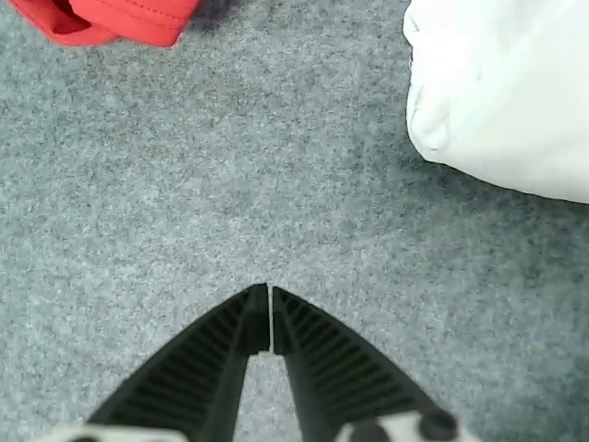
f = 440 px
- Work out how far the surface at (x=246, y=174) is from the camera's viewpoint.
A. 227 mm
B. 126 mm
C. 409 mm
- A.
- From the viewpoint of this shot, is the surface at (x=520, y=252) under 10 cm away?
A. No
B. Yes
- A.
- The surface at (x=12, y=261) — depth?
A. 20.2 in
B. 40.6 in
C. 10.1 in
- C.
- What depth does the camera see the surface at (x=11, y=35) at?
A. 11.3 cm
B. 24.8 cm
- B.
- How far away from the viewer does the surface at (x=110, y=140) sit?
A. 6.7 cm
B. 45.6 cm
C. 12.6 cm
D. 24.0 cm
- D.
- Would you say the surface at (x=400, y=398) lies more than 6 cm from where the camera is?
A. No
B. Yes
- B.
